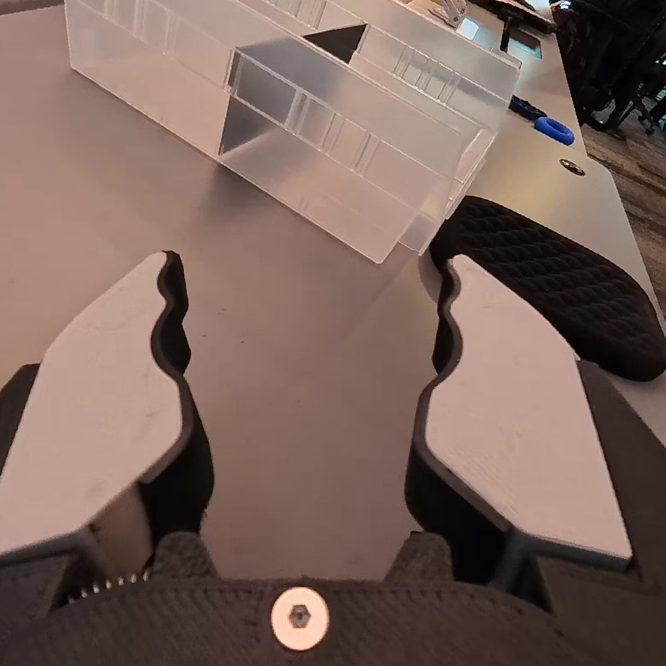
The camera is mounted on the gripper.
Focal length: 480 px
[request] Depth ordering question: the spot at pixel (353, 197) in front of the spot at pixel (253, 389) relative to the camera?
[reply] No.
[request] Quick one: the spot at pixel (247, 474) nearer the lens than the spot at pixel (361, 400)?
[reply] Yes.
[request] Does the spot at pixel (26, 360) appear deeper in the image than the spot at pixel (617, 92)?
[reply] No.
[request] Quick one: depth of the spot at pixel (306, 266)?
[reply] The spot at pixel (306, 266) appears at a camera distance of 282mm.
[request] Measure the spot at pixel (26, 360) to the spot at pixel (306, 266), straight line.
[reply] The direct distance between the spot at pixel (26, 360) and the spot at pixel (306, 266) works out to 152mm.
